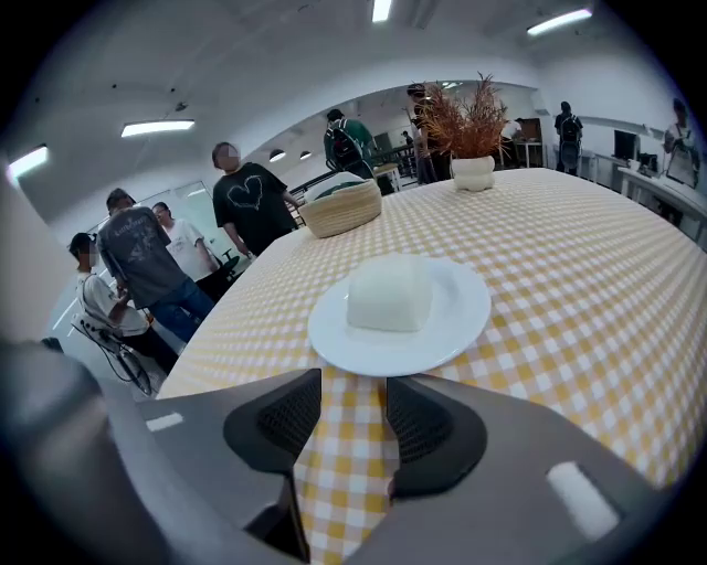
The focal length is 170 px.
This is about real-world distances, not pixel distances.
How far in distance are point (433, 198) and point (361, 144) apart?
166.6cm

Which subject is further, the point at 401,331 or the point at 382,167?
the point at 382,167

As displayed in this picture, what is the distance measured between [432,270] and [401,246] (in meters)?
0.087

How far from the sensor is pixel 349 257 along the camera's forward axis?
270 millimetres

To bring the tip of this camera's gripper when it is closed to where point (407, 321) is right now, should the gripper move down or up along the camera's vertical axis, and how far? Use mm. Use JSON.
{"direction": "up", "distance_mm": 26}

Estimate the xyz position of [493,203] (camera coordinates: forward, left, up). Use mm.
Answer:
(250, -271, 161)

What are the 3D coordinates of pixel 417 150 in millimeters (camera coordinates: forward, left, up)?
(2210, -1040, 2242)

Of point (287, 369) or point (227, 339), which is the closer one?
point (287, 369)

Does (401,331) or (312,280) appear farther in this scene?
(312,280)

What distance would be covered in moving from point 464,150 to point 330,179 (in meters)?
0.323

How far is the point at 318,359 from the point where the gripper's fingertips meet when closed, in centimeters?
4.1

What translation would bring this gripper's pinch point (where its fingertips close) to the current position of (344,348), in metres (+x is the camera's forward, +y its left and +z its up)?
(0.018, 0.001, 0.005)

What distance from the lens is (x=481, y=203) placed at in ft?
0.874

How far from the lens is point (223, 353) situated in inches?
7.47

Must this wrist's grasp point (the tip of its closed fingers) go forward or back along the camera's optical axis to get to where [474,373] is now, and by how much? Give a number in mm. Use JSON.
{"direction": "back", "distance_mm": 21}

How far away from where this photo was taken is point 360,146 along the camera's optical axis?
4.731ft

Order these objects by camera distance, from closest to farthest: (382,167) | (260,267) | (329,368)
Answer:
(329,368), (260,267), (382,167)

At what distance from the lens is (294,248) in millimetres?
436

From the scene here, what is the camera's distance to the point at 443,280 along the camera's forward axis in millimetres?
151

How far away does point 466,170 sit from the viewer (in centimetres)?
30.2

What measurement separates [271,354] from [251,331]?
0.238ft

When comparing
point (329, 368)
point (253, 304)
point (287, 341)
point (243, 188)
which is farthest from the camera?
point (243, 188)

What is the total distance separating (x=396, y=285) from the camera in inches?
4.81

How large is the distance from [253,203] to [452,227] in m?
1.324

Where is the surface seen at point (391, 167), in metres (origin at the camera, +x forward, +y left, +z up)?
(1.917, -0.501, 1.587)

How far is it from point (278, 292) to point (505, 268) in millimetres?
310

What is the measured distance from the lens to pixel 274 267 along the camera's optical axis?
37.7 cm
